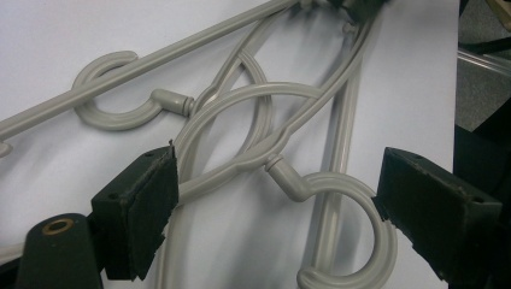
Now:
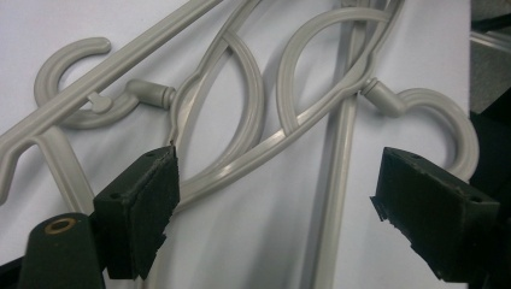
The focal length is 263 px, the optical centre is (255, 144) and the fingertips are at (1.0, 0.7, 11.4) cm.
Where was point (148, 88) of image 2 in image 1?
[171, 97]
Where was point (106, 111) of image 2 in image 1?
[132, 115]
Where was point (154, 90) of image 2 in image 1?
[176, 99]
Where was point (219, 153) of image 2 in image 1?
[231, 157]
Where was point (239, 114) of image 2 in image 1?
[250, 123]
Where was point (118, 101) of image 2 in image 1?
[143, 107]
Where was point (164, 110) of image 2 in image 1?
[184, 117]
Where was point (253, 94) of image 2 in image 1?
[263, 105]
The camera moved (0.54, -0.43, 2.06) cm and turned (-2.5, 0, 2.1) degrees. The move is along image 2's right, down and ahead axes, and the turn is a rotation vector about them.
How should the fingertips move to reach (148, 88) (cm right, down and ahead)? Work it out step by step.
In image 1: (171, 97)
Lens distortion: small
Without the rotation = (171, 97) rotated by (2.5, 0, -2.1) degrees = (168, 88)
Parallax in x = 168 - 148 = 20 px
Pixels from centre = 168 - 255 = -87 px
Depth = (focal length * move right - pixels from centre * move ahead) / parallax = (263 * 0.54 - (-87) * 2.06) / 20 = (142.02 - (-179.22)) / 20 = 321.24 / 20 = 16.1 cm
Right of the camera = (x - centre x) * depth / focal length = (148 - 255) * 16.1 / 263 = -6.6 cm
Down from the camera = (y - centre y) * depth / focal length = (88 - 144) * 16.1 / 263 = -3.4 cm
From the fingertips = (right, down, depth) - fingertips = (-6.6, -3.4, 16.1) - (1.0, 0.7, 11.4) = (-7.6, -4.1, 4.7) cm
Between the fingers? no
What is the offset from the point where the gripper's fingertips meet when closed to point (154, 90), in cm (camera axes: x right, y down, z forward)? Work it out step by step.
In image 1: (176, 99)
Lens distortion: small
Without the rotation = (176, 99) rotated by (2.5, 0, -2.1) degrees = (174, 90)
Parallax in x = 174 - 154 = 20 px
Pixels from centre = 174 - 255 = -81 px
Depth = (focal length * move right - pixels from centre * move ahead) / parallax = (263 * 0.54 - (-81) * 2.06) / 20 = (142.02 - (-166.86)) / 20 = 308.88 / 20 = 15.4 cm
Right of the camera = (x - centre x) * depth / focal length = (154 - 255) * 15.4 / 263 = -5.9 cm
Down from the camera = (y - centre y) * depth / focal length = (90 - 144) * 15.4 / 263 = -3.2 cm
From the fingertips = (right, down, depth) - fingertips = (-5.9, -3.2, 15.4) - (1.0, 0.7, 11.4) = (-6.9, -3.9, 4.0) cm
Between the fingers? no
